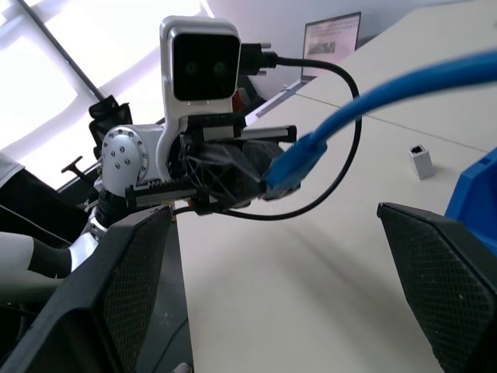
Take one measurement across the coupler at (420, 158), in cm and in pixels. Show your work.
True size: about 3.8 cm
Edge pixels: (416, 146), (427, 178)
Size in the image = sqrt((427 - 416)^2 + (178 - 146)^2) = 34 px
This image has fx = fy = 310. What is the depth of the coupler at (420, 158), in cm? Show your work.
Distance from the camera = focal length * true size / size in the image = 310 * 3.8 / 34 = 34.6 cm
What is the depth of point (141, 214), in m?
0.088
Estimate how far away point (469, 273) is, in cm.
6.1
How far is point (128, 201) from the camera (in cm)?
18.2
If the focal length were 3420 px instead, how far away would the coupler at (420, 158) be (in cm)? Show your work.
Distance from the camera = focal length * true size / size in the image = 3420 * 3.8 / 34 = 382.2 cm
